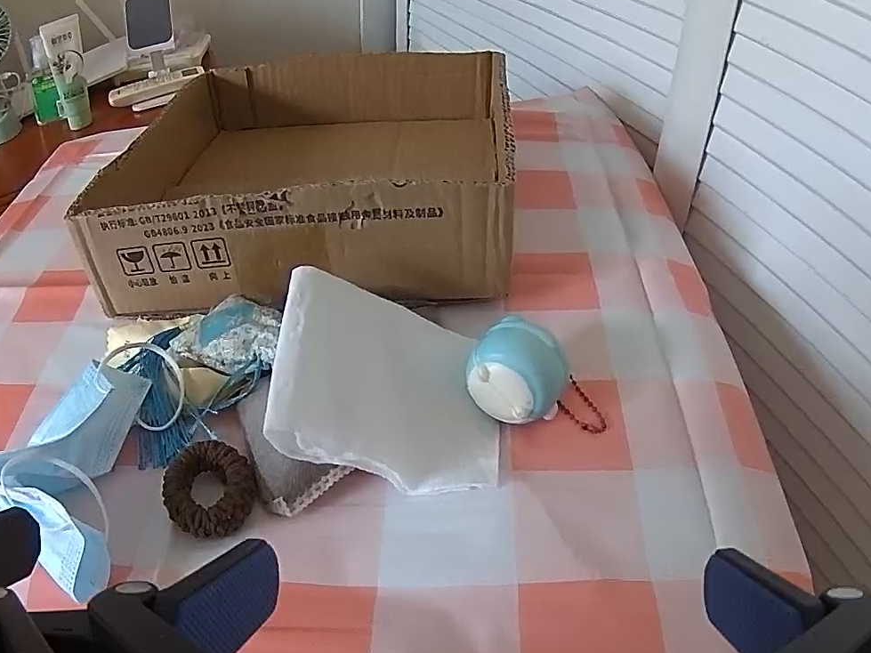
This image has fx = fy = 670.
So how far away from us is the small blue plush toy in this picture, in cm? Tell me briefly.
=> I'd estimate 28.6 centimetres.
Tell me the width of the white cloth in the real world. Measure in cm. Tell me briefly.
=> About 10.4 centimetres across.
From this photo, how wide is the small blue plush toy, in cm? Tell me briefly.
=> Close to 4.4 centimetres.
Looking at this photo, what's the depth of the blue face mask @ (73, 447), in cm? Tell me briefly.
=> Depth: 25.5 centimetres.
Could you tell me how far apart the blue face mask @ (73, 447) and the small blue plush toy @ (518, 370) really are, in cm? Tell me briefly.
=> The distance is about 20.5 centimetres.
